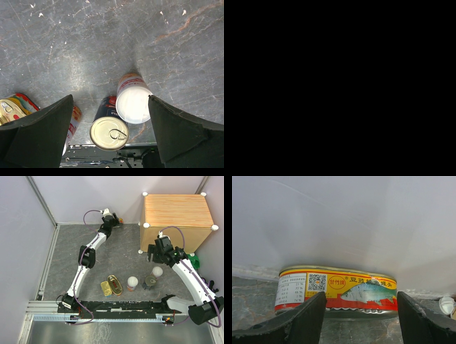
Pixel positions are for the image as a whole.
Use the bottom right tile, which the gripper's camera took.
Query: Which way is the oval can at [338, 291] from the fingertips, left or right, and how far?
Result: left by 23 mm
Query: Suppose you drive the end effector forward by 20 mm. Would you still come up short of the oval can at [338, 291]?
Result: no
